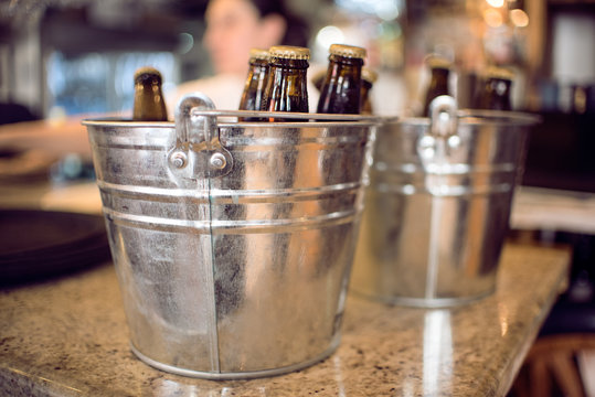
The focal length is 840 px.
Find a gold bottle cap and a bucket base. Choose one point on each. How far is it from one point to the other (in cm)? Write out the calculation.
Gold bottle cap: pixel (289, 52), depth ≈ 63.6 cm
Bucket base: pixel (236, 374), depth ≈ 66.1 cm
Offset in the image plane ≈ 25.4 cm
Depth offset = 66.1 - 63.6 = 2.5 cm
Total distance = √(offset in the image plane² + depth offset²) = √(25.4² + 2.5²) = 25.5 cm
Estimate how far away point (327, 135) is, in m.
0.637
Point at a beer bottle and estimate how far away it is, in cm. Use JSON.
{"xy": [287, 79], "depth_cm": 66.9}
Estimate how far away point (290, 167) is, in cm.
62.8
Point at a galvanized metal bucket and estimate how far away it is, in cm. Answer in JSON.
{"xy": [232, 235], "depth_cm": 62.6}
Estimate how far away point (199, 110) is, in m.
0.585
